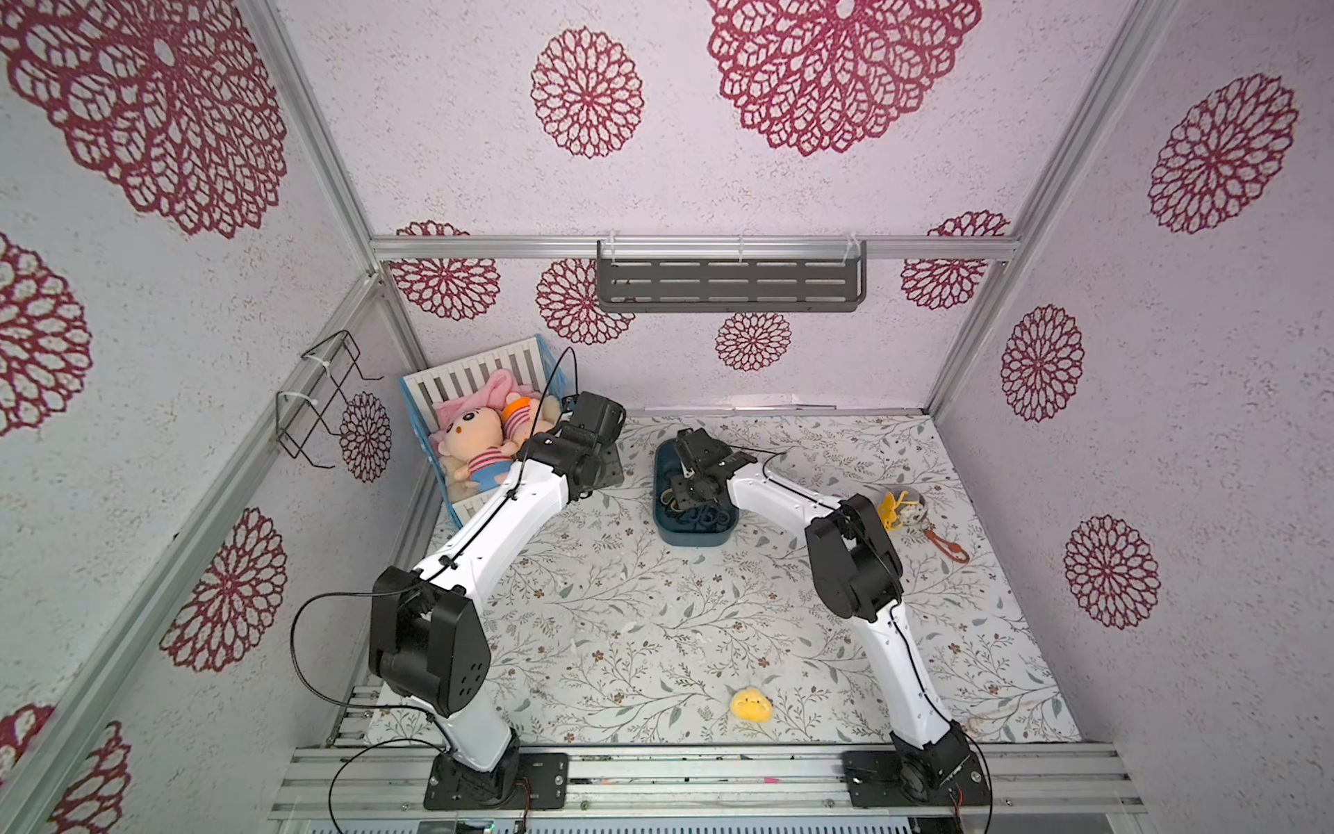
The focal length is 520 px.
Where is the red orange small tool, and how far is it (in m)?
(948, 548), 1.009 m
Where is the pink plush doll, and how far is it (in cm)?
(468, 429), 98.5 cm
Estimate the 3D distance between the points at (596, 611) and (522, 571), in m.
0.17
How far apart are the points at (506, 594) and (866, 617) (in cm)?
63.0
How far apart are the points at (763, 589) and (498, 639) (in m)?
0.48
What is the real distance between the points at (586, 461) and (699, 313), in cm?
61.1
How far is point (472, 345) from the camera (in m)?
1.13
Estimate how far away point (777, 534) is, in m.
1.03
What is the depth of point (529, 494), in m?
0.55
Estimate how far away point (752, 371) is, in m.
1.23
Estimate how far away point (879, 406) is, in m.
1.29
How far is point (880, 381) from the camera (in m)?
1.24
